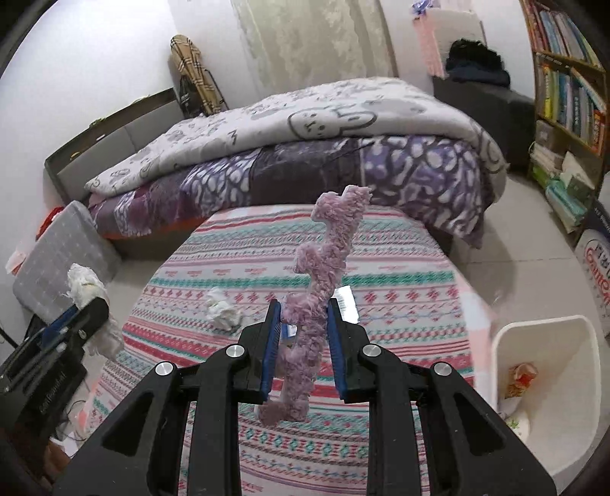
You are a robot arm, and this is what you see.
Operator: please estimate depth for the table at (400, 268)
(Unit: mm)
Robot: 314 mm
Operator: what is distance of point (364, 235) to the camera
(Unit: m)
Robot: 0.381 m
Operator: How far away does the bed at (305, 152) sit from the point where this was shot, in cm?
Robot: 49.3 cm
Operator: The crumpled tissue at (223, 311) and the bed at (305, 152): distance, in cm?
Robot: 37.1 cm
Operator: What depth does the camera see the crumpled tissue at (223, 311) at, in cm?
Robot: 30.6 cm
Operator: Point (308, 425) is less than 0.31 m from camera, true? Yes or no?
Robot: Yes
